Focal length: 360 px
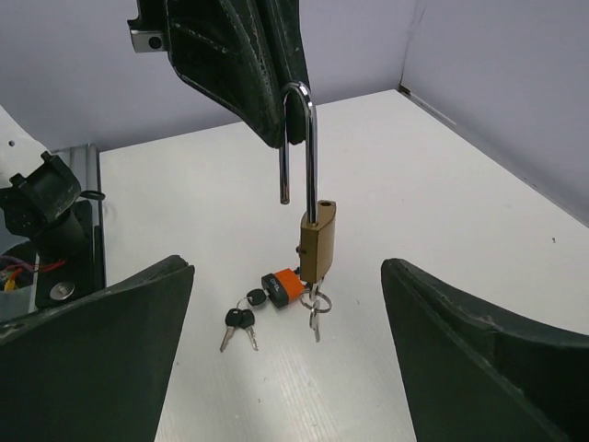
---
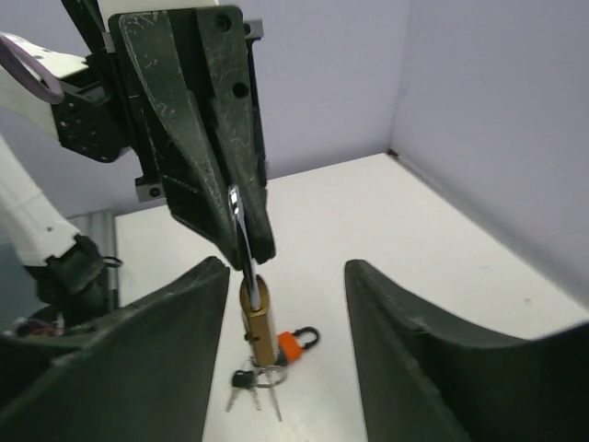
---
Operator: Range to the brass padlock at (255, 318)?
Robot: Looks like 14.5 cm.
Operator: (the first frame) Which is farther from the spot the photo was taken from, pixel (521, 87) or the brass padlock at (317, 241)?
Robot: Pixel (521, 87) is farther.
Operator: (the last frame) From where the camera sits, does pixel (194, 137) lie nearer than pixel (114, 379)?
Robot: no
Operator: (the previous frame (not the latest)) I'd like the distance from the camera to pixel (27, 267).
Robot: Depth: 50.4 cm.
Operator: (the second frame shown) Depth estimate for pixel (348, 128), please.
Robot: Roughly 94.2 cm from the viewpoint.
